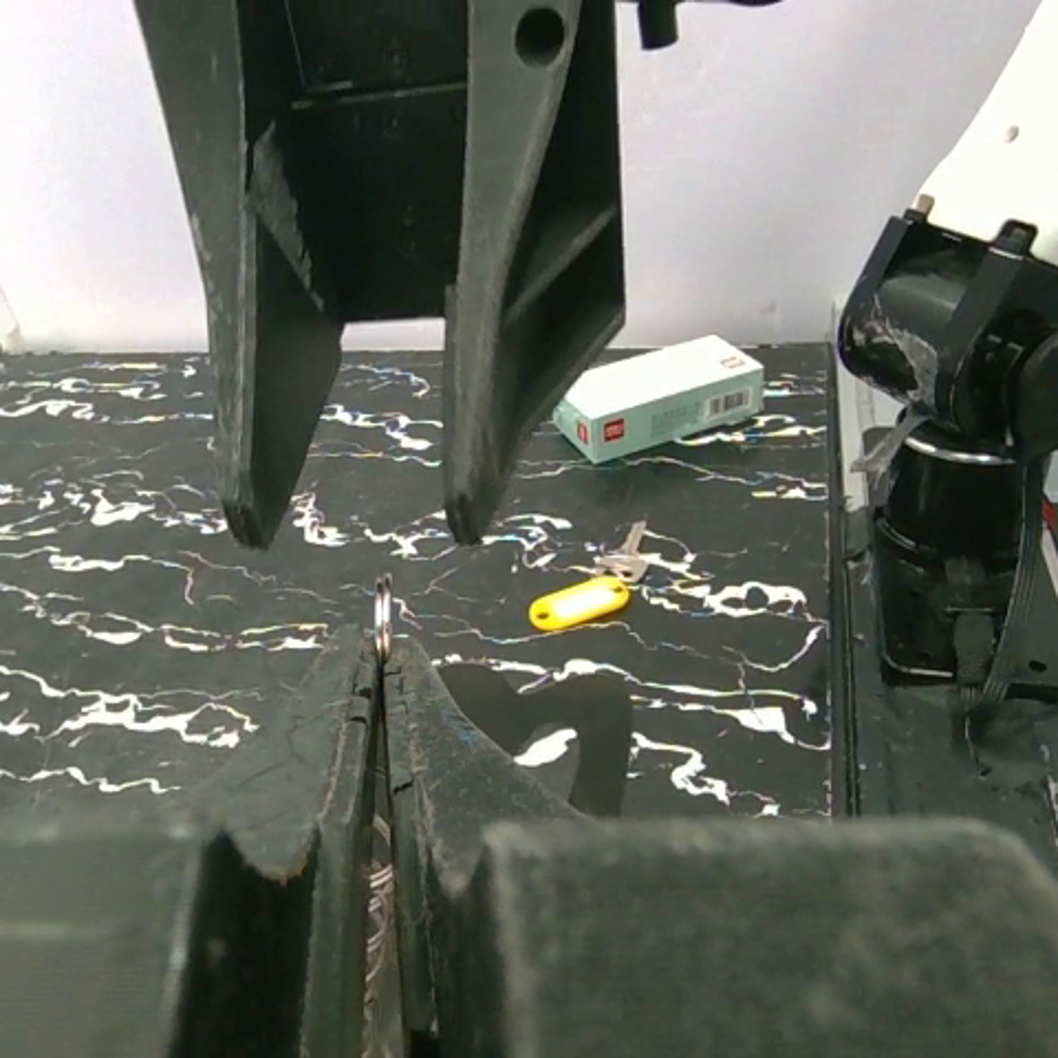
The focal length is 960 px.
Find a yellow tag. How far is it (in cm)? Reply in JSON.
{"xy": [596, 596], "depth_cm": 45.6}
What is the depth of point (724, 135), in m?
0.630
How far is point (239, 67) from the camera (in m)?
0.160
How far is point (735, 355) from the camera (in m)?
0.574
